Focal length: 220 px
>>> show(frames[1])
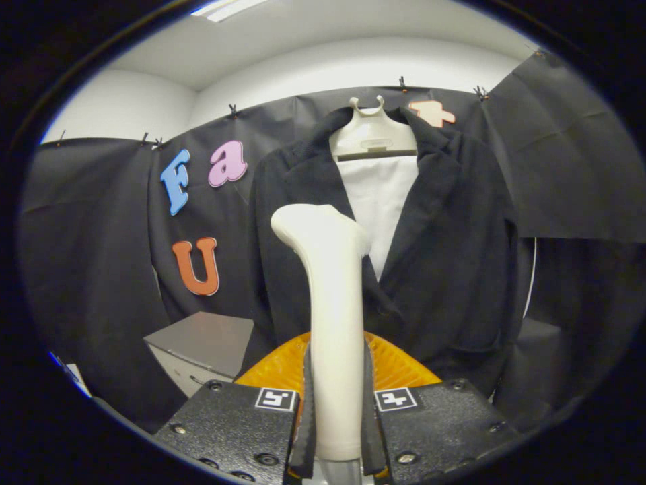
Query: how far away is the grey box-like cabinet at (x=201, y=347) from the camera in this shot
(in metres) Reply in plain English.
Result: The camera sees the grey box-like cabinet at (x=201, y=347) at a depth of 0.443 m.
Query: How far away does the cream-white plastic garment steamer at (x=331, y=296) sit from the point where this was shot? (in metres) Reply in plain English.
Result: In this image, the depth of the cream-white plastic garment steamer at (x=331, y=296) is roughly 0.116 m.
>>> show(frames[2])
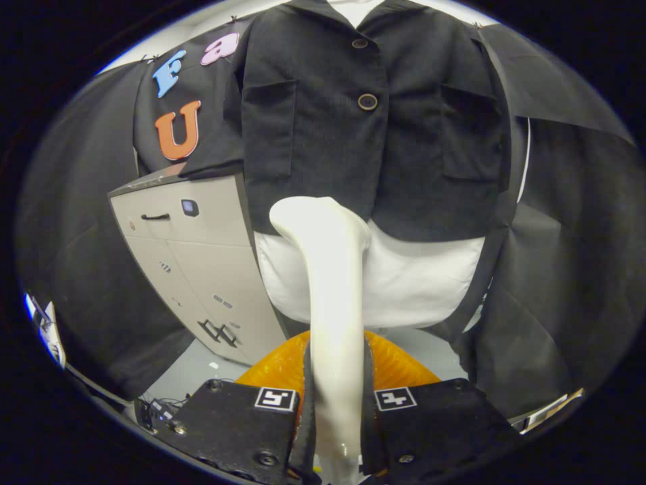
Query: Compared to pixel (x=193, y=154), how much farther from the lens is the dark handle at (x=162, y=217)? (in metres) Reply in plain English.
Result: Along the optical axis, the dark handle at (x=162, y=217) lies beyond pixel (x=193, y=154) by 0.089 m.
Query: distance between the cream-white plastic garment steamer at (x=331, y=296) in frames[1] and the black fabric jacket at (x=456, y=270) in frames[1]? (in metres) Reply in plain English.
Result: The segment joining the cream-white plastic garment steamer at (x=331, y=296) in frames[1] and the black fabric jacket at (x=456, y=270) in frames[1] has a length of 0.199 m.
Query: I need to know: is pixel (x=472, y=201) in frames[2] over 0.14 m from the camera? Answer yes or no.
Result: yes
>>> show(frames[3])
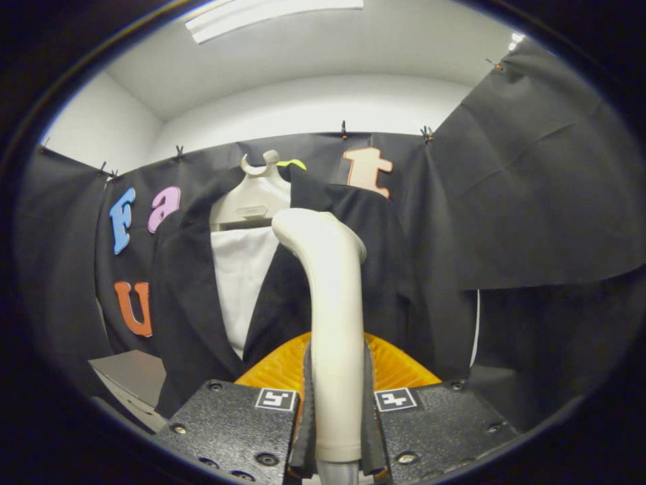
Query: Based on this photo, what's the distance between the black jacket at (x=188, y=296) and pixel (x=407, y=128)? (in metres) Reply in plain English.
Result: The vector from the black jacket at (x=188, y=296) to pixel (x=407, y=128) has a length of 1.074 m.
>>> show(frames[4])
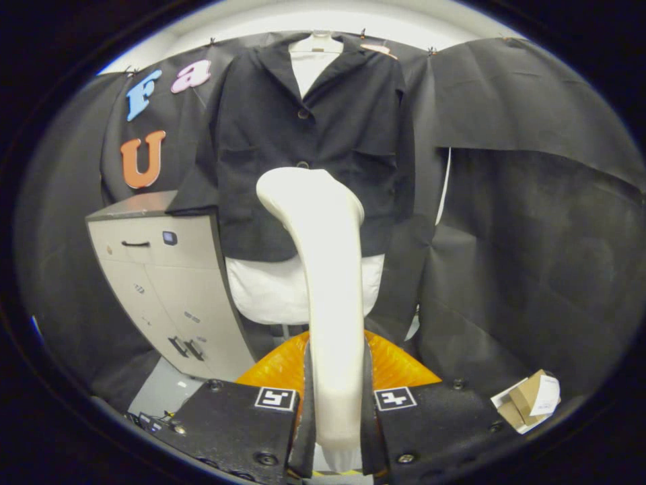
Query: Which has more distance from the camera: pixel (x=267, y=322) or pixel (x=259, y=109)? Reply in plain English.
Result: Between pixel (x=259, y=109) and pixel (x=267, y=322), the object deeper in the scene is pixel (x=267, y=322).
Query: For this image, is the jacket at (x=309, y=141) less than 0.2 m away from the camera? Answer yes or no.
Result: no
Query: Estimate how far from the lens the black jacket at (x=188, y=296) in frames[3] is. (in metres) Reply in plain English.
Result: From the lens, the black jacket at (x=188, y=296) in frames[3] is about 0.215 m away.
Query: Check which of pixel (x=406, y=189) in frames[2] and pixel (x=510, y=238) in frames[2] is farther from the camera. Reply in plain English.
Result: Between pixel (x=406, y=189) in frames[2] and pixel (x=510, y=238) in frames[2], the more distant from the lens is pixel (x=510, y=238) in frames[2].
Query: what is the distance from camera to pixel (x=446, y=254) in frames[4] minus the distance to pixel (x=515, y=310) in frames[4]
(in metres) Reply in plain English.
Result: Subtracting the depth of pixel (x=515, y=310) in frames[4] from that of pixel (x=446, y=254) in frames[4] gives 0.348 m.
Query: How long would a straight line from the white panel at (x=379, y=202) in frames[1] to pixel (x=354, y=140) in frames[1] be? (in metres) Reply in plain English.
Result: The white panel at (x=379, y=202) in frames[1] and pixel (x=354, y=140) in frames[1] sit about 0.119 m from each other.
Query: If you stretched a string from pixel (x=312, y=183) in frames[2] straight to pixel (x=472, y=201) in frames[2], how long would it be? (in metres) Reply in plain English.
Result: The direct distance between pixel (x=312, y=183) in frames[2] and pixel (x=472, y=201) in frames[2] works out to 0.200 m.
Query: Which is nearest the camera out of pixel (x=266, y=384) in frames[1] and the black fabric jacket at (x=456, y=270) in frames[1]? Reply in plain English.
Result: From the camera's viewpoint, the closer of pixel (x=266, y=384) in frames[1] and the black fabric jacket at (x=456, y=270) in frames[1] is pixel (x=266, y=384) in frames[1].
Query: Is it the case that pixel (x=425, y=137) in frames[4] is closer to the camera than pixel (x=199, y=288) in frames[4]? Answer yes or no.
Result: no
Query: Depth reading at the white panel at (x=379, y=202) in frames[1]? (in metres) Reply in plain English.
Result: From the lens, the white panel at (x=379, y=202) in frames[1] is about 0.261 m away.
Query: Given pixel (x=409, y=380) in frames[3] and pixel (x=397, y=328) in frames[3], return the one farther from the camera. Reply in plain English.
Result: In terms of distance to the camera, between pixel (x=409, y=380) in frames[3] and pixel (x=397, y=328) in frames[3] the larger belongs to pixel (x=397, y=328) in frames[3].
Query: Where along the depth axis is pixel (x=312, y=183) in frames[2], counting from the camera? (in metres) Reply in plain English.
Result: The z-distance from the camera to pixel (x=312, y=183) in frames[2] is 0.236 m.
